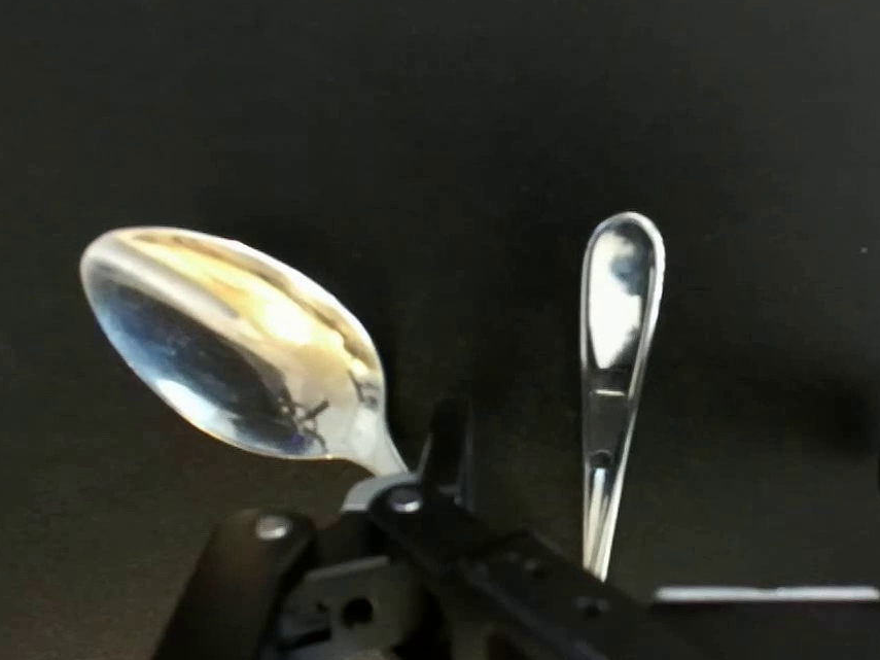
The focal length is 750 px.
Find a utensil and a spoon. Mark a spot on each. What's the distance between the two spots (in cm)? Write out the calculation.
Utensil: pixel (627, 252), depth ≈ 16.1 cm
Spoon: pixel (243, 343), depth ≈ 14.3 cm
Difference across the image ≈ 7.7 cm
Depth difference = 16.1 - 14.3 = 1.8 cm
Distance = sqrt(difference across the image^2 + depth difference^2) = sqrt(7.7^2 + 1.8^2) = 7.9 cm
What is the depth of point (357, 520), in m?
0.115
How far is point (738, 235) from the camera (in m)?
0.161
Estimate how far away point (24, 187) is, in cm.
15.9
